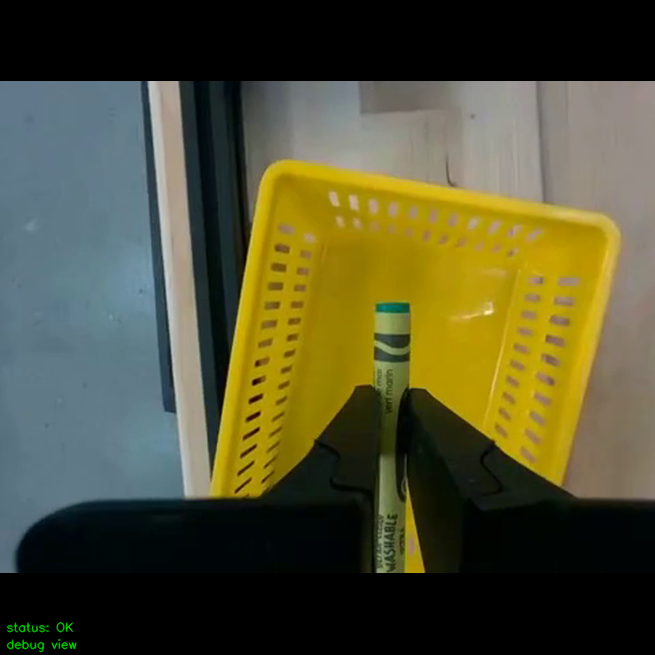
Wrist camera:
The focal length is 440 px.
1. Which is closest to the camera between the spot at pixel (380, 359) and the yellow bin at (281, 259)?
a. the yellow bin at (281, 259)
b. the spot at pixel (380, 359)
b
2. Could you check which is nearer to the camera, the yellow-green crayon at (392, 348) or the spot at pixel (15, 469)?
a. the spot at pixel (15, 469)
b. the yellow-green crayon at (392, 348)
b
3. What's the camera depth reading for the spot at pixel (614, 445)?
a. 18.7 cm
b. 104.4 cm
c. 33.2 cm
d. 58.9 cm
a
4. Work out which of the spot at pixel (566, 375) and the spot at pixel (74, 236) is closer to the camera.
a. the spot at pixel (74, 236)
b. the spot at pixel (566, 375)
b
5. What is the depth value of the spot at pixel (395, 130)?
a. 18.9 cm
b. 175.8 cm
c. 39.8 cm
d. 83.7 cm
a
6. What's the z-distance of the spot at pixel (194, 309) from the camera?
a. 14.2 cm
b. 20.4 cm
b
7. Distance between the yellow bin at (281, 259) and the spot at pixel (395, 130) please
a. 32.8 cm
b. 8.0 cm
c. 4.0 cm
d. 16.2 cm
b
